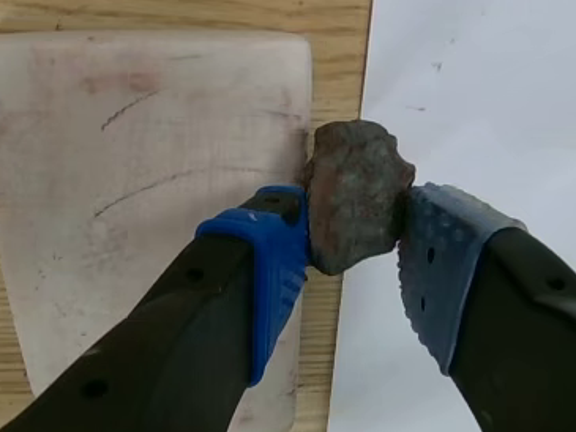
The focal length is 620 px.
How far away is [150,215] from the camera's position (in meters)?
0.118

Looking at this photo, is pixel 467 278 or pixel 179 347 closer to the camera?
pixel 179 347

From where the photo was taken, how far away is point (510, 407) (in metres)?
0.100

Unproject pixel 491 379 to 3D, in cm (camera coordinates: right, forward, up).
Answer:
(3.4, 10.5, -2.8)

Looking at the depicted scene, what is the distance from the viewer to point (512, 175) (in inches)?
5.31

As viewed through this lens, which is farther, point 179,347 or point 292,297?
point 292,297

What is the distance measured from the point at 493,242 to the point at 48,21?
0.088m

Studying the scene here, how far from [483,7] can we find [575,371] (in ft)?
0.222

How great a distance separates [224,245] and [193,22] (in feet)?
0.135

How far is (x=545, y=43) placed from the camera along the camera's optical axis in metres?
0.120

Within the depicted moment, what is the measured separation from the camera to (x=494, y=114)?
0.417ft

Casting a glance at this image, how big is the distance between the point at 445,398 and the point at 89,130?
0.384ft

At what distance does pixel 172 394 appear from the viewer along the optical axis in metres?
0.082

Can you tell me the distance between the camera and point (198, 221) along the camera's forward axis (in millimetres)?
120

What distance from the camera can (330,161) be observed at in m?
0.124

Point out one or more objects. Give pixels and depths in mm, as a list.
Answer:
- streak plate [139,178]: 114 mm
- mineral [355,193]: 126 mm

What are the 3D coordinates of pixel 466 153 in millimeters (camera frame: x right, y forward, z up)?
(38, 131, 13)

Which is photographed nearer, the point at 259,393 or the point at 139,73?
the point at 139,73
